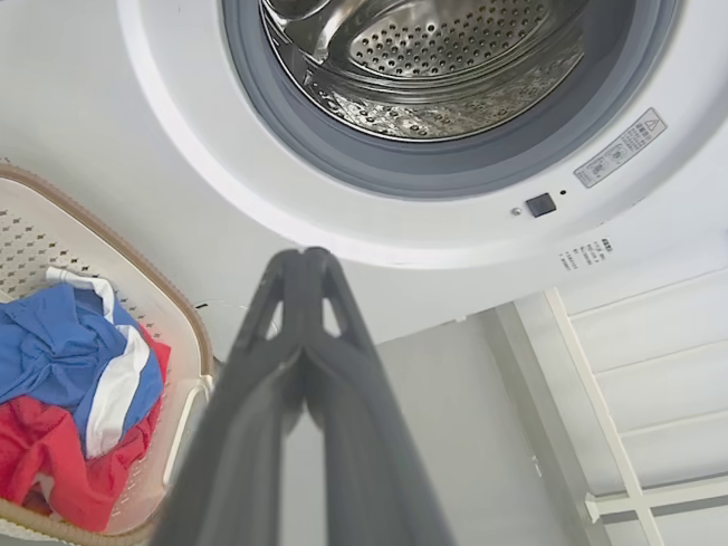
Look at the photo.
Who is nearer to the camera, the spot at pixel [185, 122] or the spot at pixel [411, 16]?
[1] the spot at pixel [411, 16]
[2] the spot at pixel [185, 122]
[2]
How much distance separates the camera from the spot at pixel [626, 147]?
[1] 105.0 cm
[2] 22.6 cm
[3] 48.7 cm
[3]
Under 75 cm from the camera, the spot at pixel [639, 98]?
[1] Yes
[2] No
[1]
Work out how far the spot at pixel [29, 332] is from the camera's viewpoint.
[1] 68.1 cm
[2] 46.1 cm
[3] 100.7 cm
[2]
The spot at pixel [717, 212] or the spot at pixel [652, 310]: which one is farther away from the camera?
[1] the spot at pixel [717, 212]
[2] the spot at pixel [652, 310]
[2]
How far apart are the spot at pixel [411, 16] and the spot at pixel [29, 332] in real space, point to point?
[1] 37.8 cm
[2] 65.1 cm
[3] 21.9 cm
[2]
